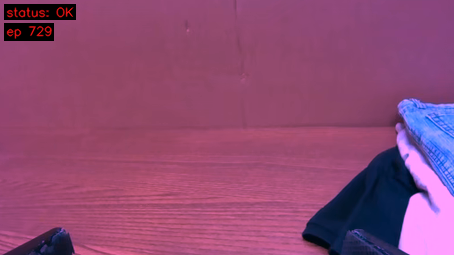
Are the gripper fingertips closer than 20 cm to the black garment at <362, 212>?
no
